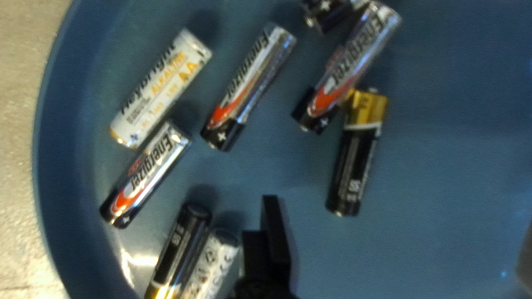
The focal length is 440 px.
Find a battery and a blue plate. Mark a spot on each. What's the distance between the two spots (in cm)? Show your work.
Battery: at (165, 82), depth: about 16.0 cm
Blue plate: at (493, 72), depth: about 16.8 cm
Difference across the image: about 12.5 cm
Depth difference = 16.8 - 16.0 = 0.8 cm
Total distance = sqrt(difference across the image^2 + depth difference^2) = sqrt(12.5^2 + 0.8^2) = 12.5 cm
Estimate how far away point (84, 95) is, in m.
0.170
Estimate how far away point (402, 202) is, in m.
0.187
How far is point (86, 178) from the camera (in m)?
0.183
